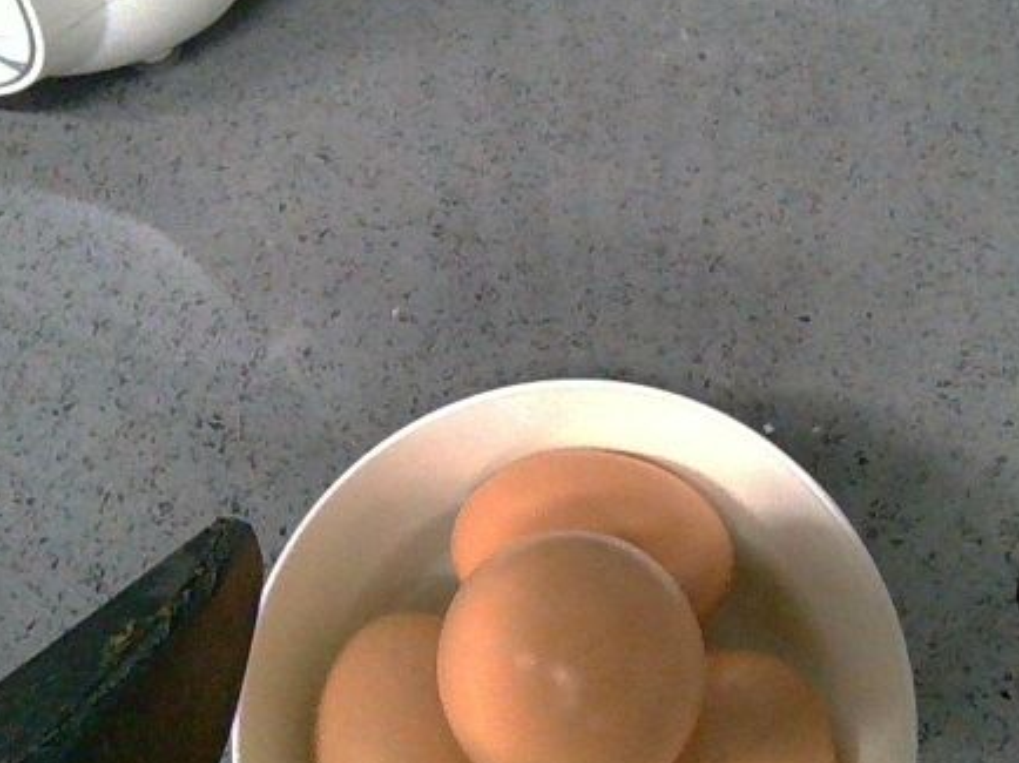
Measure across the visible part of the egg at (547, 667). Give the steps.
Real span ≈ 3.9 cm
Edge pixels: (440, 667), (703, 667)
Span in pixels = 703 − 440 = 263 px
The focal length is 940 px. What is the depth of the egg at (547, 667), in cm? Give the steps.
Depth = focal length × real span / span in pixels = 940 × 3.9 / 263 = 13.9 cm
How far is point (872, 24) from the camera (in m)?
0.309
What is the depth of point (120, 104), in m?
0.316
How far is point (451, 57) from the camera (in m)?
0.315
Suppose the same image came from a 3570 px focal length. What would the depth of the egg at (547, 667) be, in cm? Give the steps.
Depth = focal length × real span / span in pixels = 3570 × 3.9 / 263 = 52.9 cm
